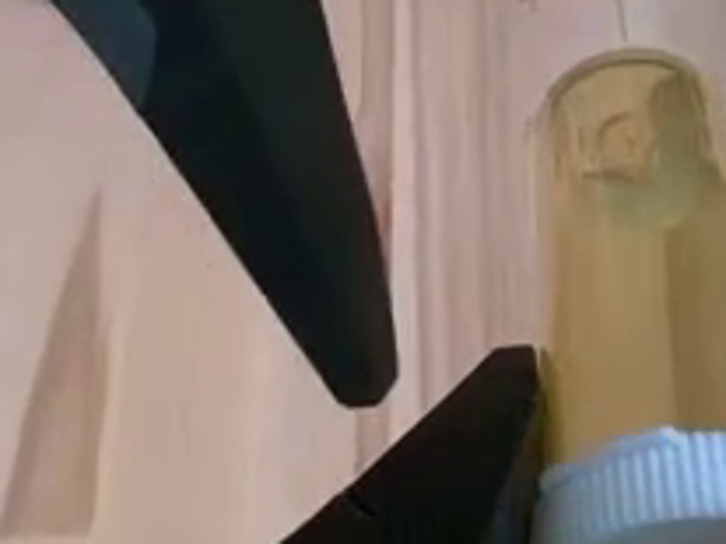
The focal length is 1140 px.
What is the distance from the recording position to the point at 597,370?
92 millimetres

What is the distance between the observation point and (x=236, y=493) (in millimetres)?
361

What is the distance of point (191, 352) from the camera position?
38.1 cm

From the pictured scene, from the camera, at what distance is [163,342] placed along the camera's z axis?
38.6 centimetres

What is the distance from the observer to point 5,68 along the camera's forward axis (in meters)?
0.44

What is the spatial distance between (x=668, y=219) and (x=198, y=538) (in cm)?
28.0

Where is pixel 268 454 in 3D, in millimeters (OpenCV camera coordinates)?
(-27, 55, 362)

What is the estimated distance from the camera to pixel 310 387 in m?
0.36

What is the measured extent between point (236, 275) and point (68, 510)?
0.09 meters

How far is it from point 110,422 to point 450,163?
13.5 centimetres

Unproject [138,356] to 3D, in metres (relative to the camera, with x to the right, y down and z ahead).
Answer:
(-0.069, 0.026, 0.387)

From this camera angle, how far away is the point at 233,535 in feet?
1.17

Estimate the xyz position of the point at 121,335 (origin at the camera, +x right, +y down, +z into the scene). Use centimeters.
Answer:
(-7.6, 2.0, 39.1)

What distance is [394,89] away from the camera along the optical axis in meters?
0.39

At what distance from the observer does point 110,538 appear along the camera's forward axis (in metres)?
0.37
